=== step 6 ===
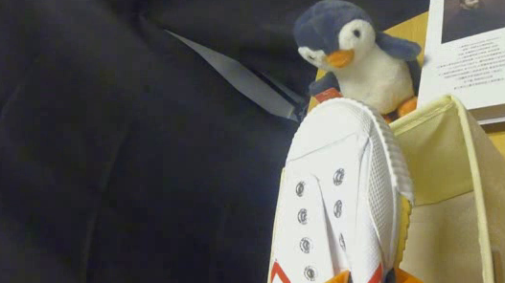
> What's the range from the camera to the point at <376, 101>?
roughly 41.3 cm
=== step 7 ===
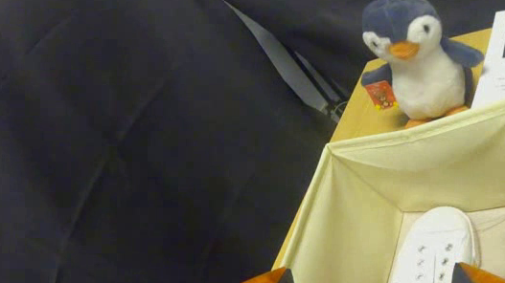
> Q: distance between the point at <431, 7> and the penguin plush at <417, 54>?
roughly 7.6 cm
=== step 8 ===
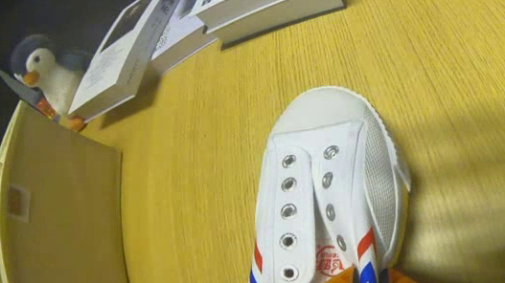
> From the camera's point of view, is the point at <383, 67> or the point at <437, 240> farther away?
the point at <383, 67>
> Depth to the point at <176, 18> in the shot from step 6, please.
roughly 87.6 cm
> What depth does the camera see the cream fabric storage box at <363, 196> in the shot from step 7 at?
roughly 29.9 cm
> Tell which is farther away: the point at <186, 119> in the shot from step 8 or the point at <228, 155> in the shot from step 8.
the point at <186, 119> in the shot from step 8
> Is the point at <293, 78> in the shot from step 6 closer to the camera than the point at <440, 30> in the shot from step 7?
no
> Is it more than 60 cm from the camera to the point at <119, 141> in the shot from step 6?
yes
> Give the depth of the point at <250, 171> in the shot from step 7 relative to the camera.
roughly 92.1 cm
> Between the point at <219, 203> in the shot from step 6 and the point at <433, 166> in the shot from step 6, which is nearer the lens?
the point at <433, 166> in the shot from step 6
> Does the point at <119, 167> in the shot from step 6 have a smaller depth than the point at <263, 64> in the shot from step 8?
no
